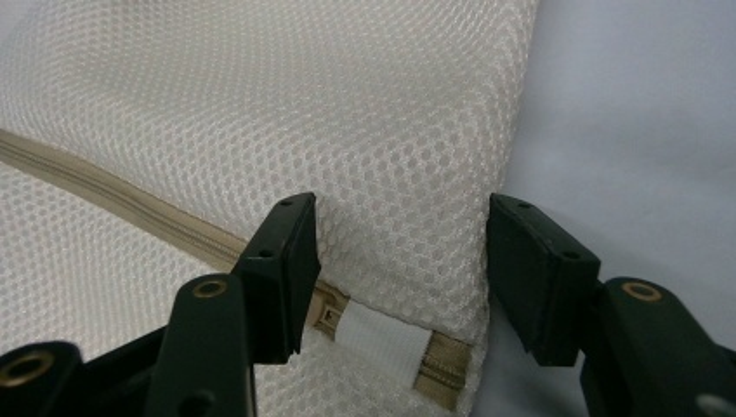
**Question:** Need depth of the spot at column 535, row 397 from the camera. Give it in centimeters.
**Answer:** 10.1 centimeters.

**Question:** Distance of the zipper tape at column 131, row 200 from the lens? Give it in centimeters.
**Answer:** 14.2 centimeters.

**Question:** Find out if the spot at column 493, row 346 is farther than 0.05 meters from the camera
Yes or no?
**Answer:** Yes.

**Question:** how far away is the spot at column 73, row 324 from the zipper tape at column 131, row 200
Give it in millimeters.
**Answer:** 49 millimeters.

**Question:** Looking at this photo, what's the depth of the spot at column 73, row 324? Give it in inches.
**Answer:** 5.4 inches.

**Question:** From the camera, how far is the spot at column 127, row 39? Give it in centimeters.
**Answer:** 17.1 centimeters.

